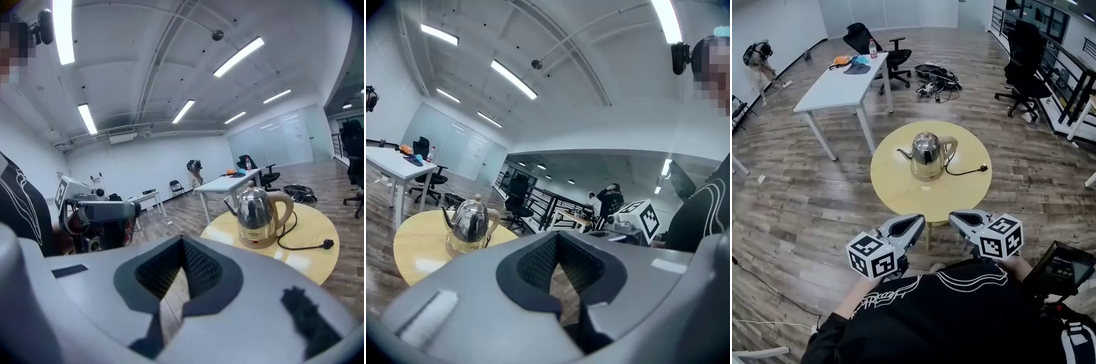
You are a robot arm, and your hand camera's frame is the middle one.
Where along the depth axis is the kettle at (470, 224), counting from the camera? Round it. 13 in.
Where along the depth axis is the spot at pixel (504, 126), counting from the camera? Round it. 222 in.
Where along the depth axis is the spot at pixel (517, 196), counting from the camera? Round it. 80 in.
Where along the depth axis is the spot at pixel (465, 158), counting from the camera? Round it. 187 in.
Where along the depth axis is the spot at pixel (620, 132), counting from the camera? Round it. 70 in.
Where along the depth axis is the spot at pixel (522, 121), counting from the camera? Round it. 192 in.
